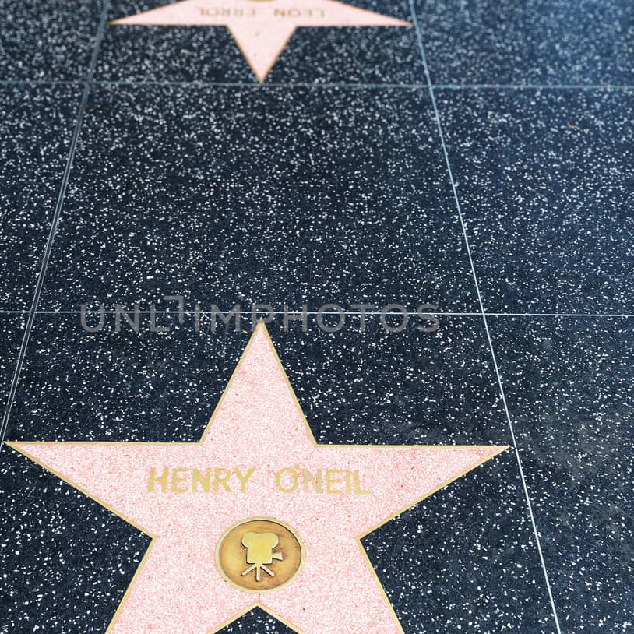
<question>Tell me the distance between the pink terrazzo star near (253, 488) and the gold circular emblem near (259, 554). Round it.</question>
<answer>14 centimeters</answer>
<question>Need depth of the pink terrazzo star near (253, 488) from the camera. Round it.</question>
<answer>267 centimeters</answer>
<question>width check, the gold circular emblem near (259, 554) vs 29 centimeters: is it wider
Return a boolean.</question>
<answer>false</answer>
